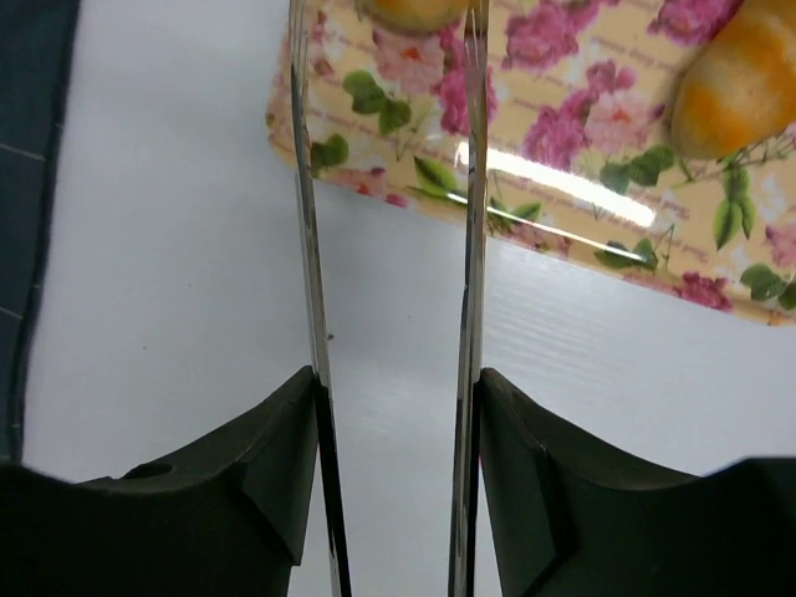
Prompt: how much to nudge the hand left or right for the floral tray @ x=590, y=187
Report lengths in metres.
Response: right by 0.098

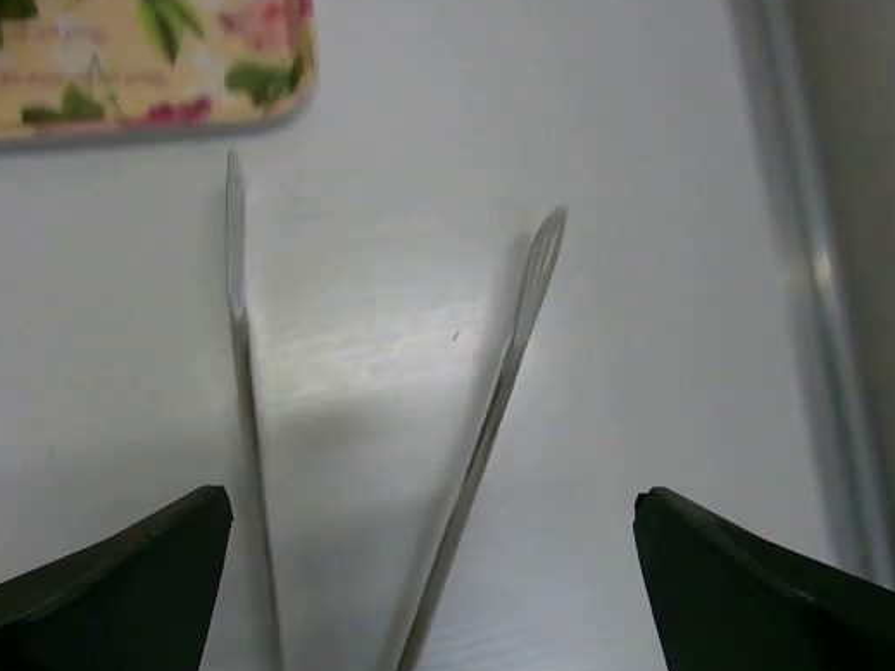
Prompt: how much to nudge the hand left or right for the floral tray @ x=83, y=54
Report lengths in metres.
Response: left by 0.130

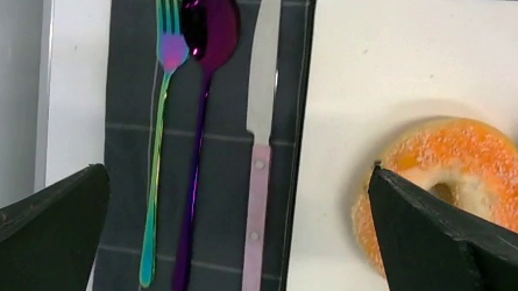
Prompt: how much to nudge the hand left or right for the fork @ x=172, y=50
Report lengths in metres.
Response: left by 0.048

